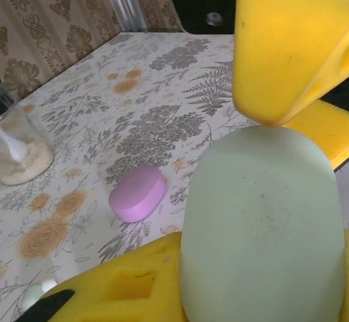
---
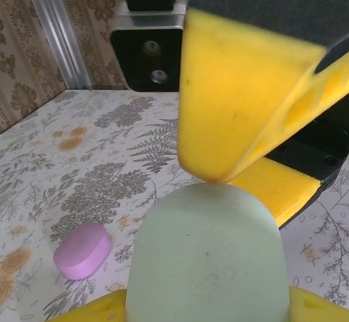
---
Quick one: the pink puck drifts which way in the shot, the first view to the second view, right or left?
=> left
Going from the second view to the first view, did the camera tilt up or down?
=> down
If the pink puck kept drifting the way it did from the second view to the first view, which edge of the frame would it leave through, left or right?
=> right
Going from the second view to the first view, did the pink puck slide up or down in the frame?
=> up
